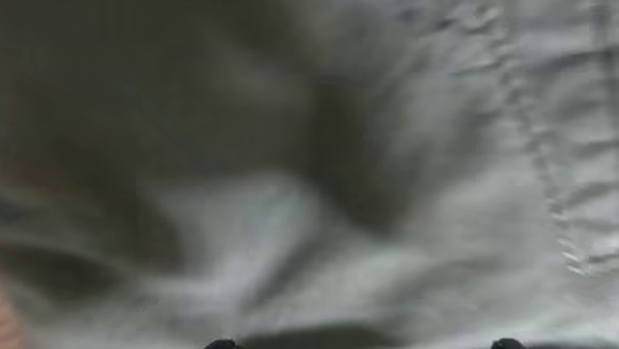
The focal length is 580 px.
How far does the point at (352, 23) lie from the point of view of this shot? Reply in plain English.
I'd estimate 4.9 inches.
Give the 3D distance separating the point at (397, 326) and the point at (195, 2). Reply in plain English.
Around 3.8 inches, point to point.
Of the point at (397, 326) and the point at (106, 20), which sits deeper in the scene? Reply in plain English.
I'd go with the point at (397, 326).
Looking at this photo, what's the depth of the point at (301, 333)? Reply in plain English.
Somewhere near 5.8 inches.
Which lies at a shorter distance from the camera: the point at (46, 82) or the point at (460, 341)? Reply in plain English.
The point at (46, 82), by the look of it.
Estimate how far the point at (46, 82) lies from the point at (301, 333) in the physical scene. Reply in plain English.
About 3.2 inches apart.
